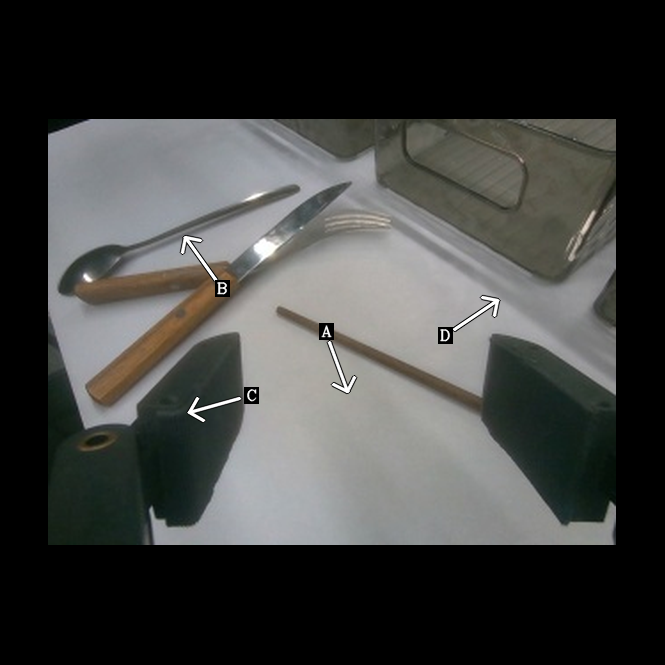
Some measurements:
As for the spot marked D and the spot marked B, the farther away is the spot marked B.
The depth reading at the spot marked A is 19.1 cm.
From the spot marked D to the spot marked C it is 19.0 cm.
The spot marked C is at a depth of 6.5 cm.
